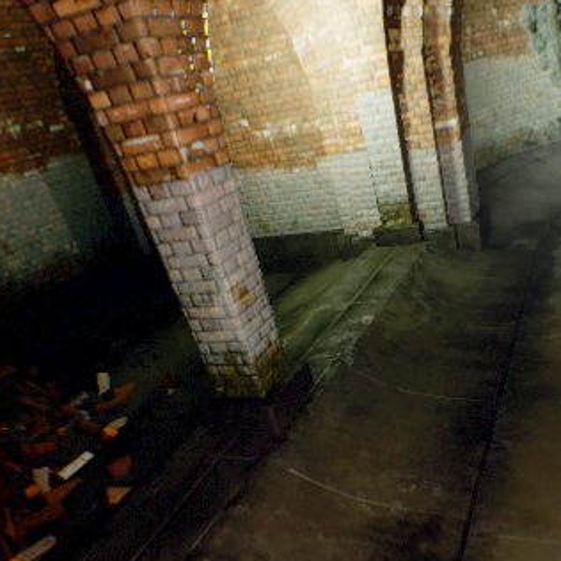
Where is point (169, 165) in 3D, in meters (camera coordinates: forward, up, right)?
(3.62, 0.65, -0.61)

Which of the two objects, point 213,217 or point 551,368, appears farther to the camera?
point 551,368

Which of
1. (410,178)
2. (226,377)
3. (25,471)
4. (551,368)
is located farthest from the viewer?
(410,178)

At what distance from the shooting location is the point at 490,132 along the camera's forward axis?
9.38 meters

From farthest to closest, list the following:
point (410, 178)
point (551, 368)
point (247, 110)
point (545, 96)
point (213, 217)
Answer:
point (545, 96)
point (247, 110)
point (410, 178)
point (551, 368)
point (213, 217)

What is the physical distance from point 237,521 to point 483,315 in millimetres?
3428

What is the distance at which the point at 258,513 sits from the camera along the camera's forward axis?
3.38 m

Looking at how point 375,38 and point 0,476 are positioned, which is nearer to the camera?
point 0,476

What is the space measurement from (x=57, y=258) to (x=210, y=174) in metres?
5.85

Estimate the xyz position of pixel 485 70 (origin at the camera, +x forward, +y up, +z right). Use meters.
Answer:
(9.06, 3.35, 3.35)

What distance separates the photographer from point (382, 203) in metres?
7.37

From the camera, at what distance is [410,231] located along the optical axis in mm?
7213

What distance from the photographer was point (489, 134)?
9.35 meters

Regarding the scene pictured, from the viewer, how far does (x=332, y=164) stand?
7789 millimetres

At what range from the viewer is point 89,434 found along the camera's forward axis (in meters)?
5.81

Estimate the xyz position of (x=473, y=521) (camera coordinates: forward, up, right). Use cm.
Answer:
(329, -152, 122)

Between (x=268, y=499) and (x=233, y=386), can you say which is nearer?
(x=268, y=499)

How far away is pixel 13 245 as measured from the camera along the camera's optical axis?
8398 millimetres

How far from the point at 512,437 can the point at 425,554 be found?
133 centimetres

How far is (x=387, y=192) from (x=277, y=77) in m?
2.20

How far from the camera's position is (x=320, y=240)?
8.56m

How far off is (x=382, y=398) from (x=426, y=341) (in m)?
1.03

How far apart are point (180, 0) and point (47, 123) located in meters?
6.11
